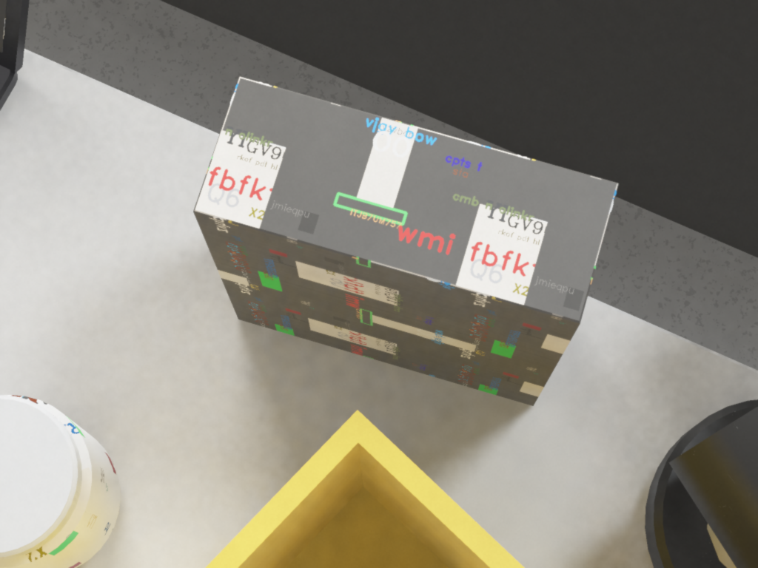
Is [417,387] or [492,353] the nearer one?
[492,353]

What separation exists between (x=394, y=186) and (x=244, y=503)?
249 millimetres

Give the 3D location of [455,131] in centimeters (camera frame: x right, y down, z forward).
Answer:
(7.6, -15.1, 153.4)

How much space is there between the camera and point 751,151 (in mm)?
1278

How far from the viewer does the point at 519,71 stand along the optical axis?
1334mm

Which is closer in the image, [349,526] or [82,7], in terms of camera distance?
[349,526]

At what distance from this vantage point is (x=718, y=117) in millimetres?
1245

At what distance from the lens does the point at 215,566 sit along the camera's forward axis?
0.65 meters

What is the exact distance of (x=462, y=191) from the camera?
2.132ft

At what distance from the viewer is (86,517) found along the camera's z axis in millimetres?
748

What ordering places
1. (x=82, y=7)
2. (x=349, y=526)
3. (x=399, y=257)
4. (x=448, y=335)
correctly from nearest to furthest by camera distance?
(x=399, y=257)
(x=448, y=335)
(x=349, y=526)
(x=82, y=7)

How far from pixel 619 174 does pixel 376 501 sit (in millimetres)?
707

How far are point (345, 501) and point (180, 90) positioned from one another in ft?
2.68

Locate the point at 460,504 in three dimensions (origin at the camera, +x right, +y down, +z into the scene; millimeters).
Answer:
(43, 117, 826)

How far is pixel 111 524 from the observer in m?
0.81

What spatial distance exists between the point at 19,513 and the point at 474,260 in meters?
0.25

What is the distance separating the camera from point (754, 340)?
58.37 inches

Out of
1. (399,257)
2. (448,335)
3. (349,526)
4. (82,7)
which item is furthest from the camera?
(82,7)

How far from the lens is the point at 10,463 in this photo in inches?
28.47

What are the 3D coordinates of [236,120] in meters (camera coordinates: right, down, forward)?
(-0.060, -0.069, 0.658)

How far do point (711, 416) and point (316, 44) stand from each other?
78.2cm

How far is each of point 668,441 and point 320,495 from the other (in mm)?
228
